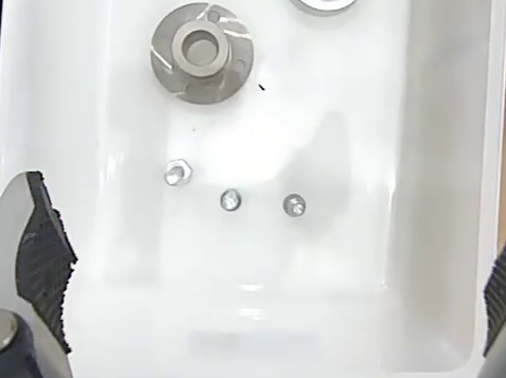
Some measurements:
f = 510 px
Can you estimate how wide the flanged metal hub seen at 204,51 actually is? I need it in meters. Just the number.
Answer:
0.055
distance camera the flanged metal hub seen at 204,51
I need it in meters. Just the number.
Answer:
0.272
